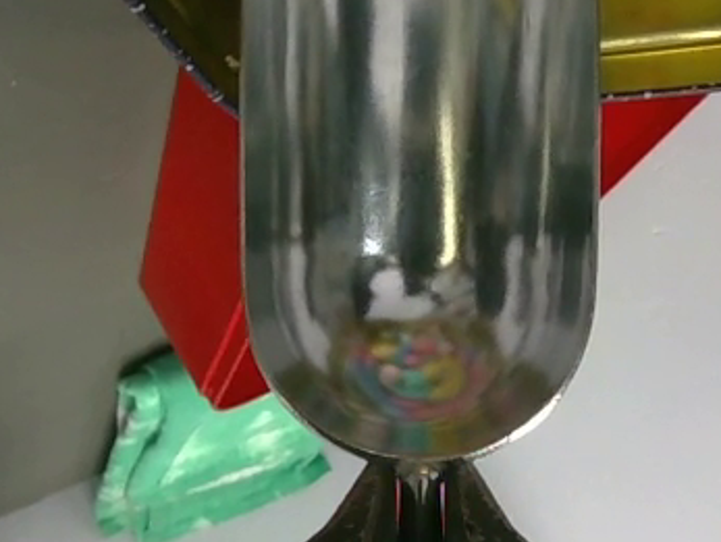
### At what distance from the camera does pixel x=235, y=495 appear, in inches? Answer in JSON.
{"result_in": 25.2}

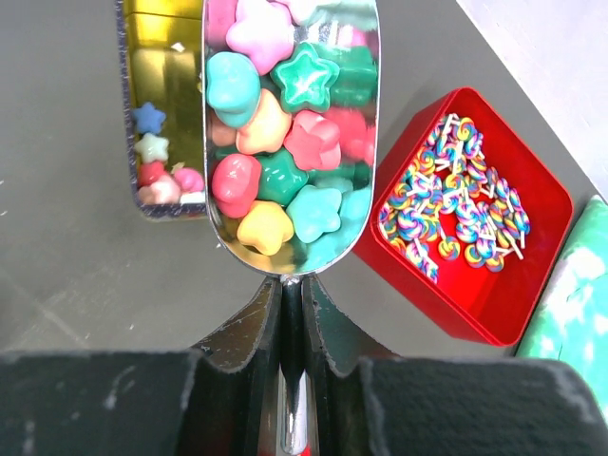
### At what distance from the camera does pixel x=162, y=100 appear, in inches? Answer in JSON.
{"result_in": 11.4}

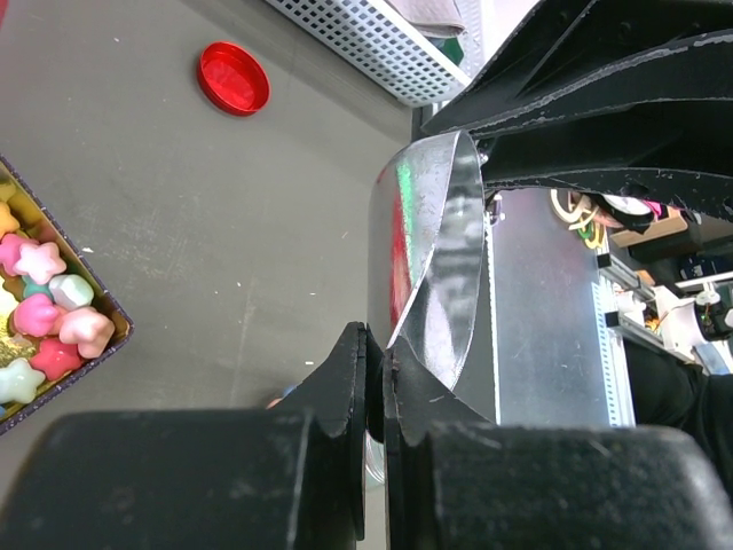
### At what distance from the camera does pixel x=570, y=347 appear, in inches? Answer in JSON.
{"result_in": 29.1}

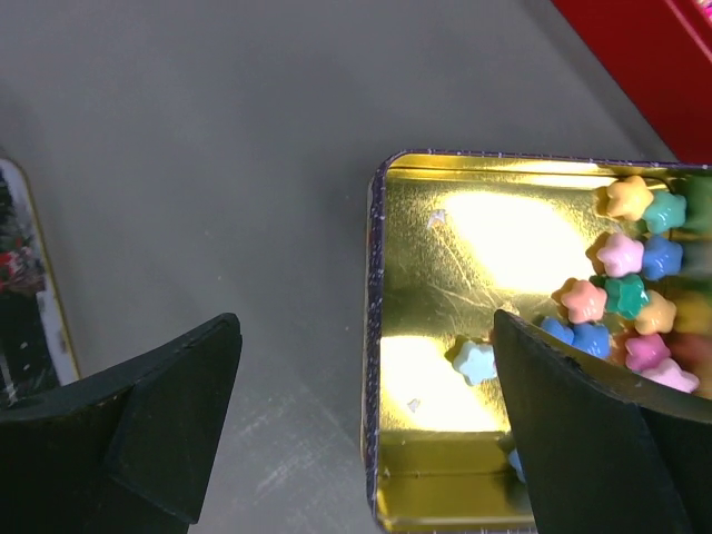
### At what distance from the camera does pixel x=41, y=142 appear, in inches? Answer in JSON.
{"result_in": 8.6}

